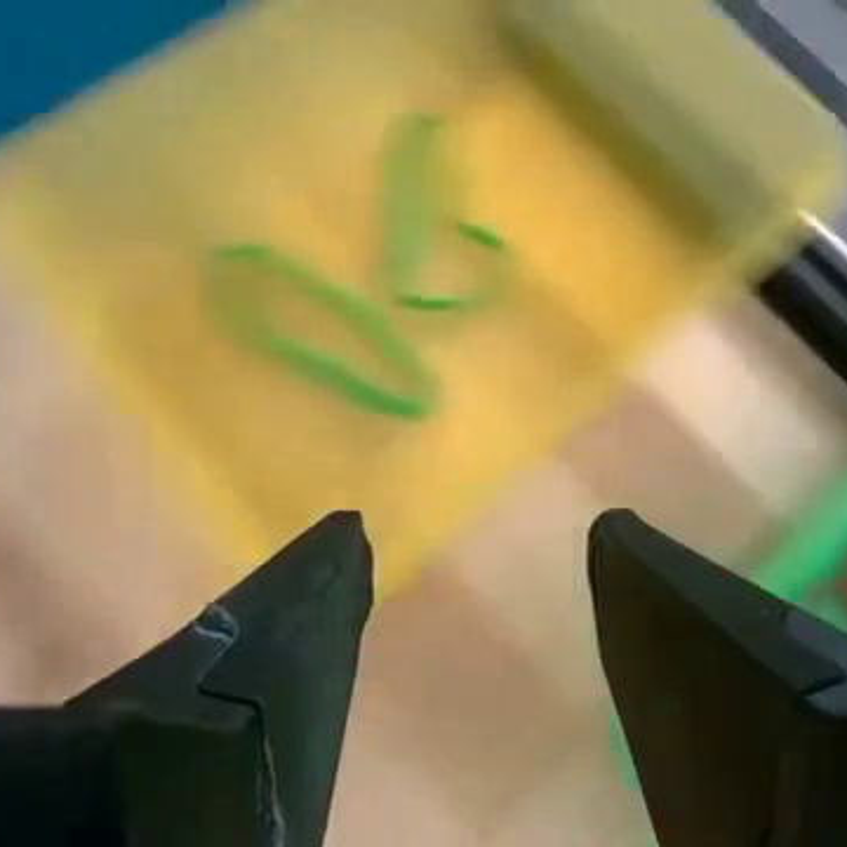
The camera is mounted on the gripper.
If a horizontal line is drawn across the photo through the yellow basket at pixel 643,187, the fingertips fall below it.
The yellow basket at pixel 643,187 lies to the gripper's right.
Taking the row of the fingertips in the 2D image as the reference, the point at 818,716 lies below it.
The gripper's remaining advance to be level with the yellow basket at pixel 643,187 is 17.1 centimetres.
